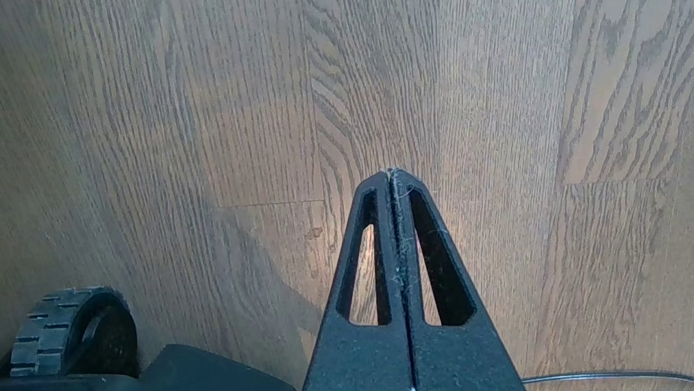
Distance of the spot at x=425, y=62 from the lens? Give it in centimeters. 42 centimeters
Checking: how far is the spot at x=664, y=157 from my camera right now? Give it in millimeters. 448 millimeters
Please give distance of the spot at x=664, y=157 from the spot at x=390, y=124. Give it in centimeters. 29 centimeters
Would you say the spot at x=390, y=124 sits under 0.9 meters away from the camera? yep
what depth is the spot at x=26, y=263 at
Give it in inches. 21 inches
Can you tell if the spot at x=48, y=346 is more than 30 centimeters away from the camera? yep
